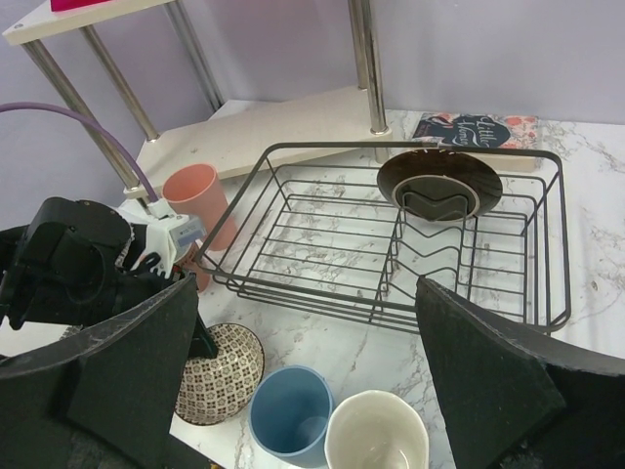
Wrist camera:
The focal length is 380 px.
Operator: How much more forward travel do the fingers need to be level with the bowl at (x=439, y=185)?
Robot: 10.6 inches.
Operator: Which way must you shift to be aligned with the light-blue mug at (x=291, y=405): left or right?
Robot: Left.
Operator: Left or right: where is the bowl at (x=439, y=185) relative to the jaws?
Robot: Right.
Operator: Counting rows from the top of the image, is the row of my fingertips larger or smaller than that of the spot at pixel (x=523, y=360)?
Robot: Smaller.
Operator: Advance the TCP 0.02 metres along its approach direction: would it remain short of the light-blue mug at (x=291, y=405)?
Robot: Yes.
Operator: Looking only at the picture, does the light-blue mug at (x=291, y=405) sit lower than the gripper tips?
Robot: Yes.
